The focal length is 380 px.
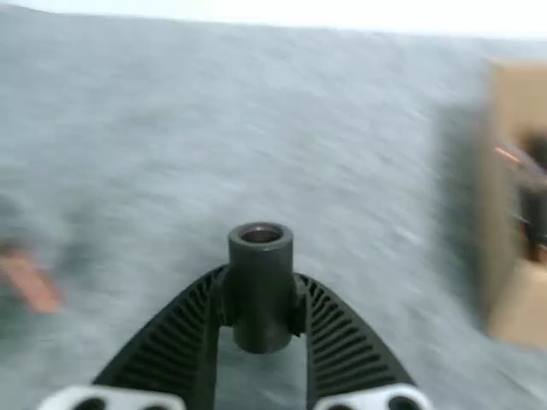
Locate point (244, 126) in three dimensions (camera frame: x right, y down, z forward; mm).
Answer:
(-32, -64, 315)

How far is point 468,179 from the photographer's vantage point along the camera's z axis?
0.802ft

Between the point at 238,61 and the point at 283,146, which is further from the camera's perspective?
the point at 238,61

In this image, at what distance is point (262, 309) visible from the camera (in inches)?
4.48

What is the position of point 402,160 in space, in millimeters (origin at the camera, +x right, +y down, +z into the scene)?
(81, -31, 264)

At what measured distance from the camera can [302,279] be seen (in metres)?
0.12

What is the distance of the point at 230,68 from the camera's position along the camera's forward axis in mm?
384

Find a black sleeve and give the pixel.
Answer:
(261, 282)

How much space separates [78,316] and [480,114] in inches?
11.71

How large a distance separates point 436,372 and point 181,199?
185 mm

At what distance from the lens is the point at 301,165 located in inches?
10.79

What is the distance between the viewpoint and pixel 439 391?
6.46 inches

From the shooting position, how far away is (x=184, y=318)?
0.10 m

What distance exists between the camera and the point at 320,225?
23.4cm

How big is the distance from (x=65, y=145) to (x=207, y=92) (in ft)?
0.43

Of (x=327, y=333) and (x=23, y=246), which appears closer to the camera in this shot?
(x=327, y=333)

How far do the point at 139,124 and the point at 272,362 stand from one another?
244mm

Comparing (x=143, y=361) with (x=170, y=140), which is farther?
(x=170, y=140)
